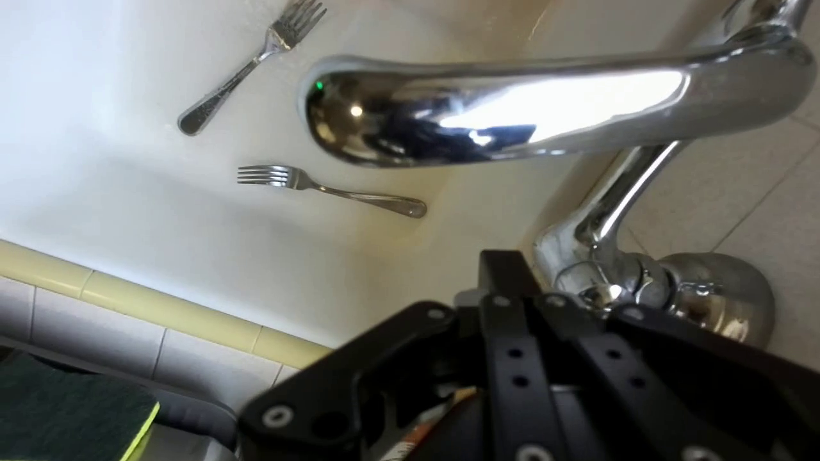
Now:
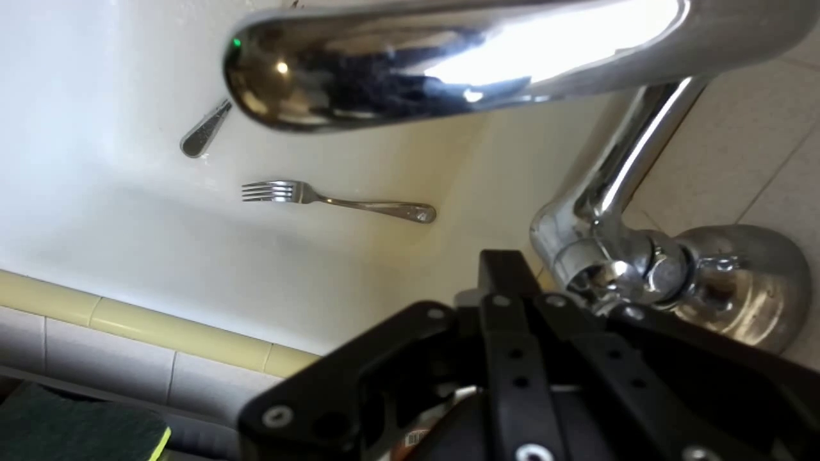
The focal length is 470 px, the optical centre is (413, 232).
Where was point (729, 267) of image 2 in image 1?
[705, 292]
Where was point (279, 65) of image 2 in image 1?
[354, 108]
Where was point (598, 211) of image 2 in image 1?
[597, 236]
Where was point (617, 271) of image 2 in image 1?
[613, 295]
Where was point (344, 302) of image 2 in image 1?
[332, 290]
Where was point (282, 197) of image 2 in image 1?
[277, 182]
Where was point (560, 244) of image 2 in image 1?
[562, 264]
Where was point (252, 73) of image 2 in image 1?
[330, 111]
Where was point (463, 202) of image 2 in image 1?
[454, 201]
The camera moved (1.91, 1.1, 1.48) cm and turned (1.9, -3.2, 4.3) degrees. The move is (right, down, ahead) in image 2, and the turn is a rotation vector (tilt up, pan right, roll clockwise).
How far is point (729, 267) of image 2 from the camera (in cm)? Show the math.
Match in image 1: (705, 292)
Lens distortion: small
Corrected for the turn = (705, 292) rotated by (-1.9, 3.2, -4.3) degrees = (749, 286)
Parallax in x = 749 - 729 = 20 px
Pixels from centre = 749 - 413 = 336 px
Depth = (focal length · move right - pixels from centre · move ahead) / parallax = (470 · 1.91 - 336 · 1.48) / 20 = (897.7 - 497.28) / 20 = 400.42 / 20 = 20.0 cm
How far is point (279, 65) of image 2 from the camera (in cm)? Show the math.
Match in image 1: (354, 108)
Lens distortion: small
Corrected for the turn = (354, 108) rotated by (-1.9, 3.2, -4.3) degrees = (372, 129)
Parallax in x = 372 - 279 = 93 px
Pixels from centre = 372 - 413 = -41 px
Depth = (focal length · move right - pixels from centre · move ahead) / parallax = (470 · 1.91 - (-41) · 1.48) / 93 = (897.7 - (-60.68)) / 93 = 958.38 / 93 = 10.3 cm
